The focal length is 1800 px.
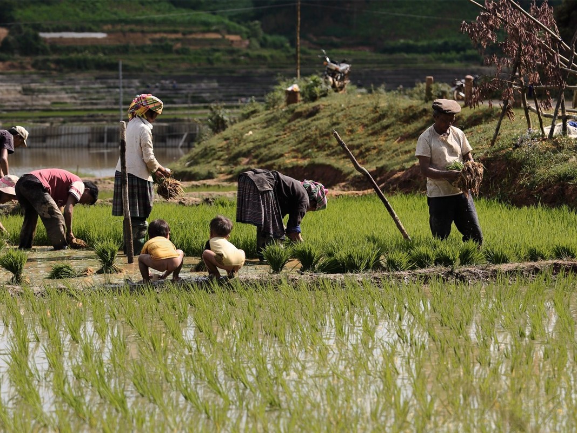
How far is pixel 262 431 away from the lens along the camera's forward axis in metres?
6.97

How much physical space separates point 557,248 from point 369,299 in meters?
2.81

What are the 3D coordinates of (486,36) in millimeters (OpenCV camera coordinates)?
(2481, -2254, 22617)

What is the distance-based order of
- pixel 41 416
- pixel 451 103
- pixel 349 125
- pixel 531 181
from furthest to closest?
pixel 349 125 > pixel 531 181 > pixel 451 103 > pixel 41 416

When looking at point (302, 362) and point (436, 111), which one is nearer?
point (302, 362)

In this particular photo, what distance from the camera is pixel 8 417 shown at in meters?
7.13

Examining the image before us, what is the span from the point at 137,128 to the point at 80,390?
21.8ft

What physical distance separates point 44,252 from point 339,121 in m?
19.8

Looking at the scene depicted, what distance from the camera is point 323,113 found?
3723cm

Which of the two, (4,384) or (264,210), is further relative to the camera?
(264,210)

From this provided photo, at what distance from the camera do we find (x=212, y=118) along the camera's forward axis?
160ft

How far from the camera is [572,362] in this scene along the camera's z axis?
8536 millimetres

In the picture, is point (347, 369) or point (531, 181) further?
point (531, 181)

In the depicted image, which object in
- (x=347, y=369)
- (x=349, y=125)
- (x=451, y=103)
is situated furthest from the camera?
(x=349, y=125)

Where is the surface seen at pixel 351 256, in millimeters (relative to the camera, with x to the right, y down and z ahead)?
(448, 282, 12774)

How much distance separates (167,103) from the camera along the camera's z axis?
7874 cm

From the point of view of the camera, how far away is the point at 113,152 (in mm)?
63542

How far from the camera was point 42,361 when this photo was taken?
9014 mm

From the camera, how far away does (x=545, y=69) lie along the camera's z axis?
2206cm

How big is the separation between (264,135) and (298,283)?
2658 centimetres

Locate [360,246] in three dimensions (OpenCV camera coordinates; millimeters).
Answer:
(525, 219, 13165)

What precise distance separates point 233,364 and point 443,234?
18.6 ft

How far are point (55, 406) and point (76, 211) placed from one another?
1253 centimetres
